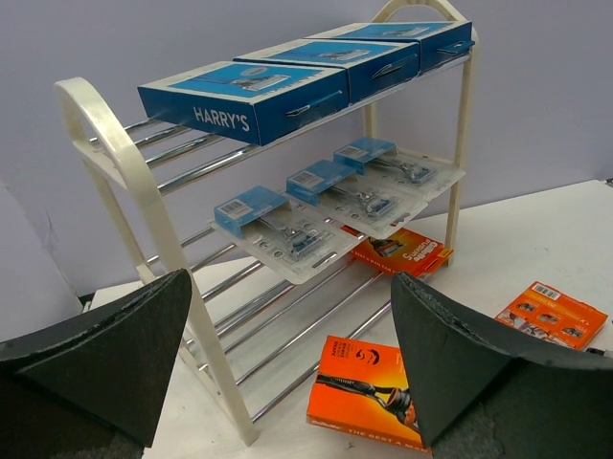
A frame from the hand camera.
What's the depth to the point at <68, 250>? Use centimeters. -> Around 68.5 centimeters
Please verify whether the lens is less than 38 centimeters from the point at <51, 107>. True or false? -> False
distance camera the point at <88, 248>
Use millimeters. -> Around 690 millimeters
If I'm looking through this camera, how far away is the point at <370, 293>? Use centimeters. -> Around 64.1 centimeters
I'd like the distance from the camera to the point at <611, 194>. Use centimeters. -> Around 78.0 centimeters
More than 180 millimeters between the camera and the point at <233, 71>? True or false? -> True
